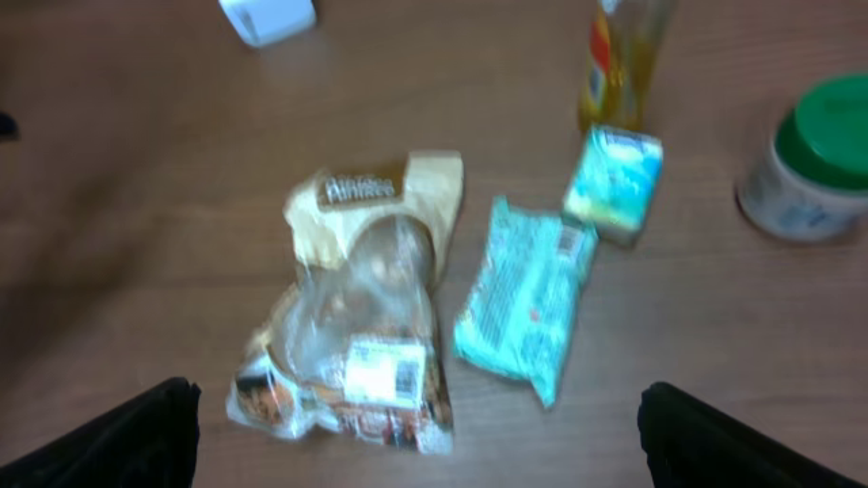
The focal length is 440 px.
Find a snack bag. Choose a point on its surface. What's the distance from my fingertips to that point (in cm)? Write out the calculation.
Where the fingertips would meet: at (429, 404), depth ~ 9.5 cm
Snack bag: at (342, 370), depth ~ 28.3 cm
Forward = object depth - fingertip depth = 28.3 - 9.5 = 18.8 cm
Right of the fingertips ~ -5.6 cm
Down from the fingertips ~ 4.8 cm
Distance = sqrt(forward**2 + right**2 + down**2) = sqrt(18.8**2 + (-5.6)**2 + 4.8**2) = 20.2 cm
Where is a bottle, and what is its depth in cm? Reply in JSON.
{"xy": [631, 21], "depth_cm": 25.3}
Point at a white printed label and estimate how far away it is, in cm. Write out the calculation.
Location: (384, 378)
Edges: (346, 368), (424, 377)
Size in the image = sqrt((424 - 346)**2 + (377 - 368)**2) = 79 px
Physical size ~ 5.1 cm
Distance = focal length * physical size / size in the image = 440 * 5.1 / 79 = 28.4 cm
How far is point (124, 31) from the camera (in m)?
0.572
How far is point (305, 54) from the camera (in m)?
0.474
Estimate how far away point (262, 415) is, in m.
0.274
